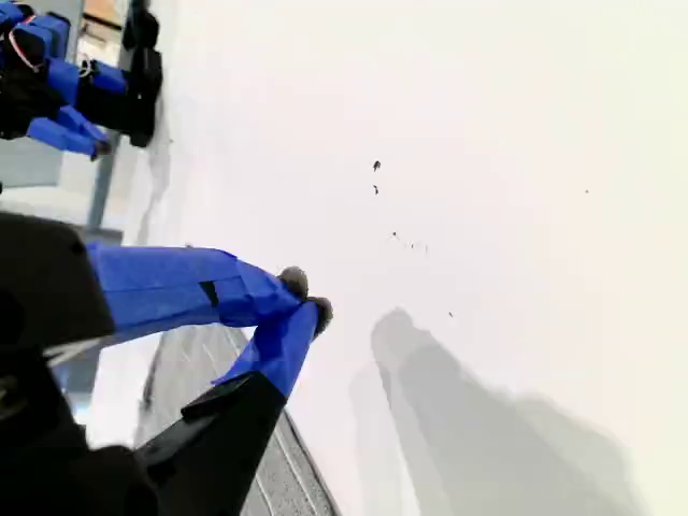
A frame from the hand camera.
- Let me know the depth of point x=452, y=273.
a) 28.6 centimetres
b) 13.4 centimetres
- b
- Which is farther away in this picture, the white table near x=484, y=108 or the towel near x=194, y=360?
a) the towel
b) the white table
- a
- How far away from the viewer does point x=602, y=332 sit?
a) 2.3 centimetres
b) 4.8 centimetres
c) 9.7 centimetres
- c
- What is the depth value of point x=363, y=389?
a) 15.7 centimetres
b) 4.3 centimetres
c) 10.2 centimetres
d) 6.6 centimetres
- a
